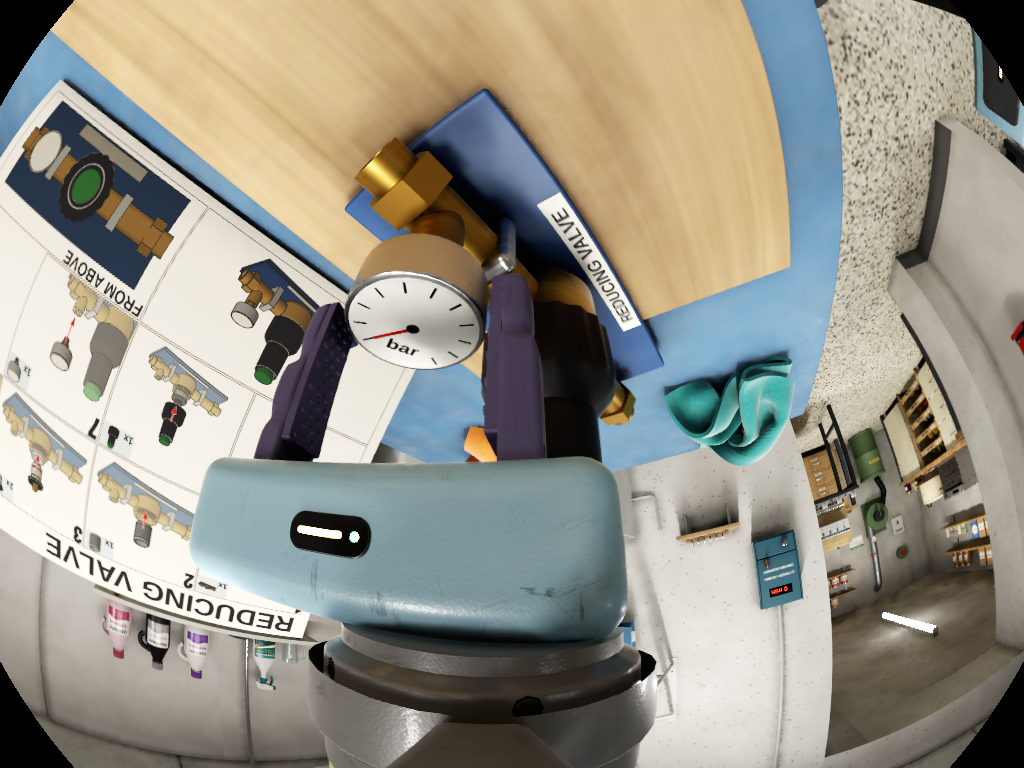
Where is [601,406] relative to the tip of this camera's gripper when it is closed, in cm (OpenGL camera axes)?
(5.0, -4.1, -5.4)

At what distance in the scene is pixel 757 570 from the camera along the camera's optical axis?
82.2cm

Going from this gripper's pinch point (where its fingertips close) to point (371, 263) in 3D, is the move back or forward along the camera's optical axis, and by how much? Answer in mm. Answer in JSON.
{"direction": "back", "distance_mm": 18}

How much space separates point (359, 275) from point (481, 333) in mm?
44

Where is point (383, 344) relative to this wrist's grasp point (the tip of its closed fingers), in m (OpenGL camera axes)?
(-0.039, -0.016, -0.002)

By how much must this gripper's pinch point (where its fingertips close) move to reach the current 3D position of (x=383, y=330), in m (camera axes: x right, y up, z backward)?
(-0.037, -0.012, 0.004)

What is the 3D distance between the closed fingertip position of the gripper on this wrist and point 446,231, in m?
0.04

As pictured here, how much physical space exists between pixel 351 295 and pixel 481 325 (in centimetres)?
4.2

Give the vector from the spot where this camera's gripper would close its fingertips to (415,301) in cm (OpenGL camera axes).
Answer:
(-2.3, -0.6, 1.5)

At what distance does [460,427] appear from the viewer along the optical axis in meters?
0.43

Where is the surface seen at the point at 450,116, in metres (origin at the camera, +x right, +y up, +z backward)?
(-0.028, 0.120, -0.124)

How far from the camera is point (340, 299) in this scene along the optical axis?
0.23 meters

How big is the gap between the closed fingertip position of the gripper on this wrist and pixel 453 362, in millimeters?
29

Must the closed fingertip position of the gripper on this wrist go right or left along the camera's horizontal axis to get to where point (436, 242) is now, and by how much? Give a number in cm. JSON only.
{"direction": "left", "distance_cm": 1.7}

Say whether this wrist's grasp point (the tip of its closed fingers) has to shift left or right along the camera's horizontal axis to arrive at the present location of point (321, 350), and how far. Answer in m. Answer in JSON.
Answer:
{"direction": "left", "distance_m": 0.057}

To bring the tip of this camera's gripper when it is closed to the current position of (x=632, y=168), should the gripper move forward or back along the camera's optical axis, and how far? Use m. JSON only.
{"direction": "forward", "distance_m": 0.037}

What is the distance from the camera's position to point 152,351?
13.8 centimetres

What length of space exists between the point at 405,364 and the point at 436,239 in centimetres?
4.8

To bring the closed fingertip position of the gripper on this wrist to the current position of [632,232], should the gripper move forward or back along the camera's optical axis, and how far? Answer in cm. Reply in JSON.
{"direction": "forward", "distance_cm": 7.2}

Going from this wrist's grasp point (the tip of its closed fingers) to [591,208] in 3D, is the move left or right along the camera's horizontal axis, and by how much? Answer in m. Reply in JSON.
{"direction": "right", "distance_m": 0.050}
